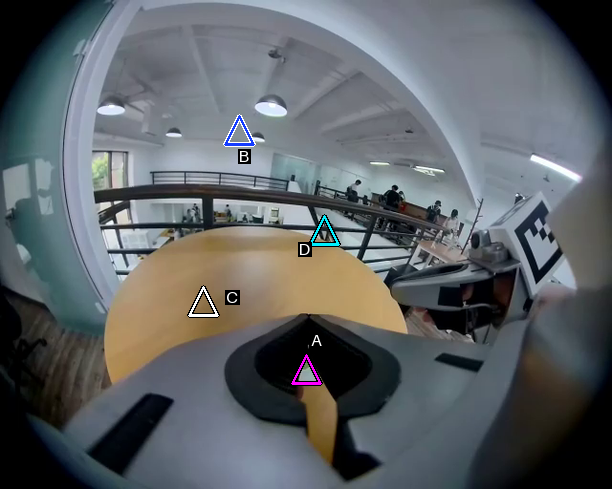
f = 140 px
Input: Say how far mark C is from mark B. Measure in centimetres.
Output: Around 645 cm.
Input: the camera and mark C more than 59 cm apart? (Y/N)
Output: N.
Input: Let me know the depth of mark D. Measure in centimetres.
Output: Around 111 cm.
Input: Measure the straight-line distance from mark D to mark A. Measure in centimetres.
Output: Around 95 cm.
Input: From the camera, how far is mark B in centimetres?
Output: Around 441 cm.
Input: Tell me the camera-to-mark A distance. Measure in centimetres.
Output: Around 23 cm.
